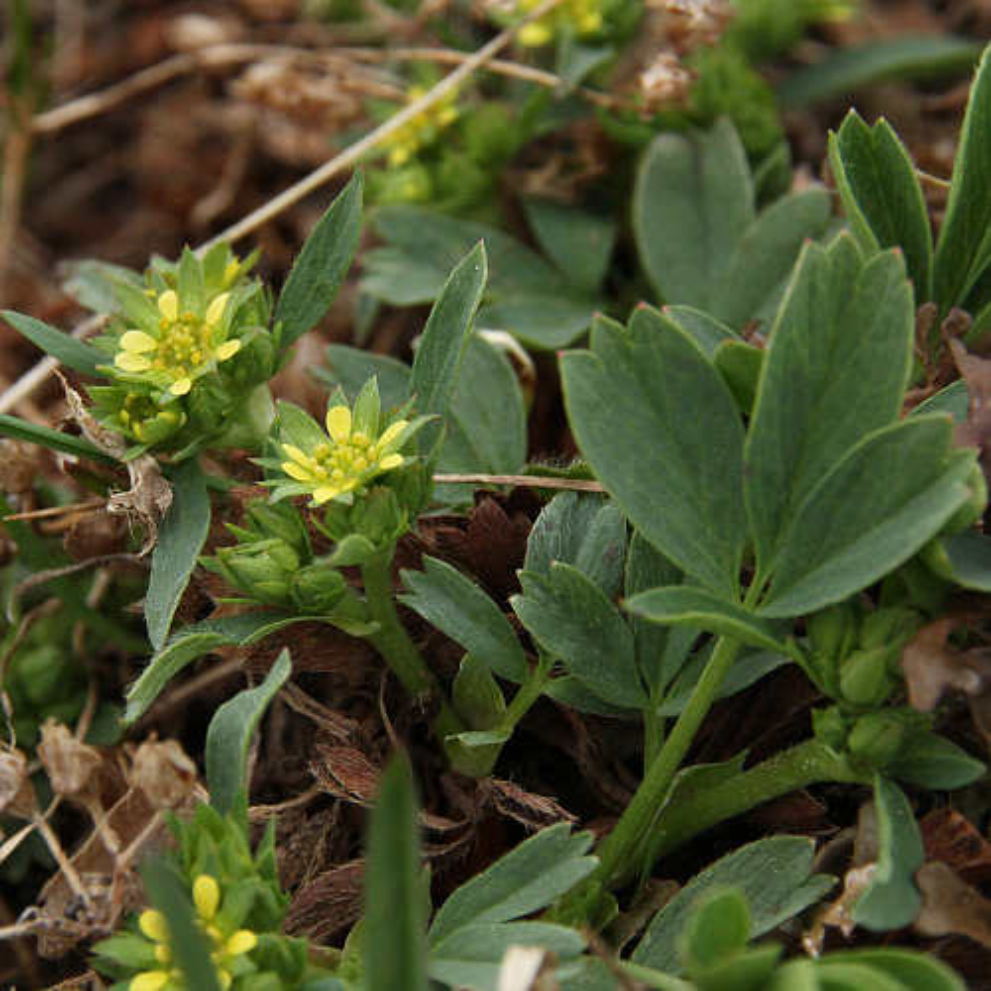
Guess how far the dry brown leaf at pixel (137, 468) is from the lens. Report lengths in mm.
92 mm.
I want to know how far the small yellow flower at pixel (343, 456) is from the camera. Report lengths in mm.
87 mm.
Distance of the green stem at pixel (660, 775) relative to the young leaf at pixel (823, 379)? Report lengths in mm.
21 mm.
